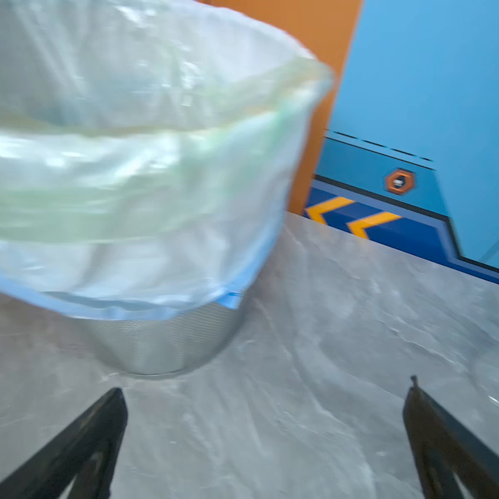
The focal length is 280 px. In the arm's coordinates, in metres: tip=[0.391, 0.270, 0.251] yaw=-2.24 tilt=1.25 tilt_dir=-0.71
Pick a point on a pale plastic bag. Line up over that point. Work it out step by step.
Pale plastic bag: at (88, 134)
Spot straight below the gripper: (236, 491)
Error right in the image ≈ -0.069 m
Error up in the image ≈ 0.063 m
Image right, in the arm's axes = (cos(yaw), sin(yaw)) = (cos(-2.24), sin(-2.24)) = (-0.620, -0.784)
Image up, in the arm's axes = (-sin(yaw), cos(yaw)) = (0.784, -0.620)
Move = error right · image right + error up · image up = -0.069 · (-0.620, -0.784) + 0.063 · (0.784, -0.620) = (0.092, 0.015) m
Goal = tip + move = (0.391, 0.270) + (0.092, 0.015) = (0.483, 0.285) m
Distance to move = √(0.092² + 0.015²) = 0.093 m
Lined up before moving (within 0.02 m)? 0.093 ≥ 0.02, so no
